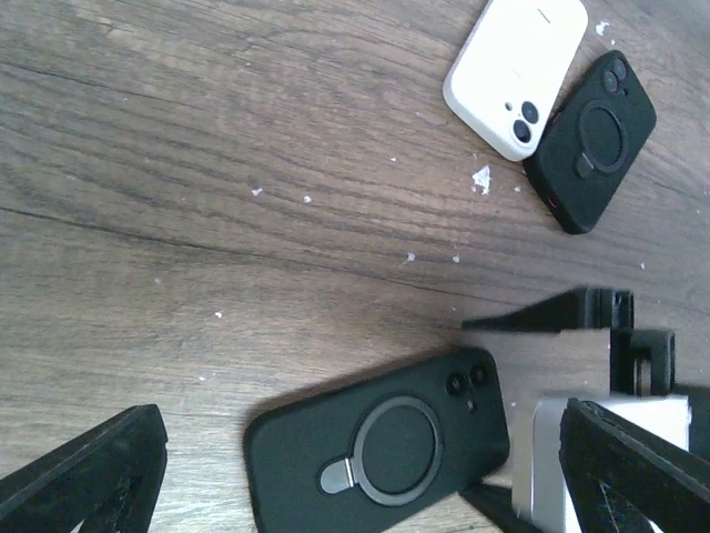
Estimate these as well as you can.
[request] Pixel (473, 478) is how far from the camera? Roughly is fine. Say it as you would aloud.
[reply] twenty-five centimetres
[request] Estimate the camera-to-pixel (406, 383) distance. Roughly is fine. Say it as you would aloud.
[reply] twenty-three centimetres
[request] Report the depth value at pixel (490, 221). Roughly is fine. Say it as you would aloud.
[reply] twenty-eight centimetres
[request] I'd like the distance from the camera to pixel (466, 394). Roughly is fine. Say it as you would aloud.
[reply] twenty-five centimetres
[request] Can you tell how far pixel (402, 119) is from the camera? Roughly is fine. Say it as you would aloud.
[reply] twenty-six centimetres
